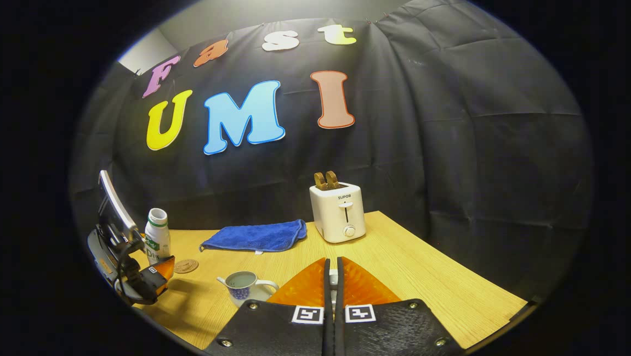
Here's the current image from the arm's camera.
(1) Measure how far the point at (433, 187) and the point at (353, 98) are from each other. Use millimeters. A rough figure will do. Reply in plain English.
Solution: The distance separating the point at (433, 187) and the point at (353, 98) is roughly 559 mm.
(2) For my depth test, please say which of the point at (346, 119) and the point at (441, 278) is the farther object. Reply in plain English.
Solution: Of the point at (346, 119) and the point at (441, 278), the one farther from the camera is the point at (346, 119).
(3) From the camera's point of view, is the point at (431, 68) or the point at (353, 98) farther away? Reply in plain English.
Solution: Of the point at (353, 98) and the point at (431, 68), the camera is farther from the point at (353, 98).
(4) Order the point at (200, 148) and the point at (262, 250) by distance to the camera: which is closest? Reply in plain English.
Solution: Between the point at (200, 148) and the point at (262, 250), the one more in the foreground is the point at (262, 250).
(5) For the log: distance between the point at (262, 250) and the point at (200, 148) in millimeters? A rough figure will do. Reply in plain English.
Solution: A straight line from the point at (262, 250) to the point at (200, 148) would be 585 mm long.
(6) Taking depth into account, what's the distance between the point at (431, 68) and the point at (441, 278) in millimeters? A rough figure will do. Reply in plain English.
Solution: The 3D distance between the point at (431, 68) and the point at (441, 278) comes to 825 mm.
